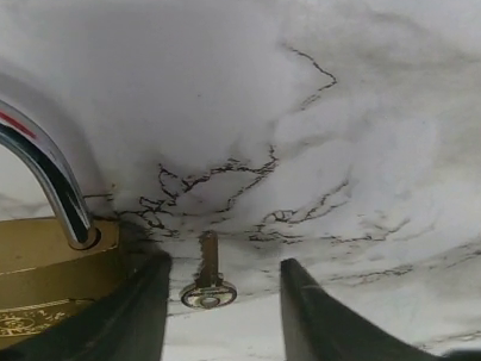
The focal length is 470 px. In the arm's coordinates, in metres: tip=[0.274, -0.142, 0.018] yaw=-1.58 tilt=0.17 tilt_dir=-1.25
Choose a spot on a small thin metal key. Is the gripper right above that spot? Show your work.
Small thin metal key: pixel (210, 291)
Spot straight below the gripper: (222, 255)
Offset right in the image ≈ -0.006 m
Offset up in the image ≈ -0.020 m
Image right, in the arm's axes = (cos(yaw), sin(yaw)) = (cos(-1.58), sin(-1.58)) = (-0.009, -1.000)
Image up, in the arm's axes = (-sin(yaw), cos(yaw)) = (1.000, -0.009)
Move = offset right × image right + offset up × image up = -0.006 × (-0.009, -1.000) + (-0.020) × (1.000, -0.009) = (-0.020, 0.006) m
New position = tip + move = (0.274, -0.142) + (-0.020, 0.006) = (0.254, -0.136) m
Length of the move = √((-0.020)² + 0.006²) = 0.021 m
Lined up (within 0.02 m)? 0.021 ≥ 0.02, so no
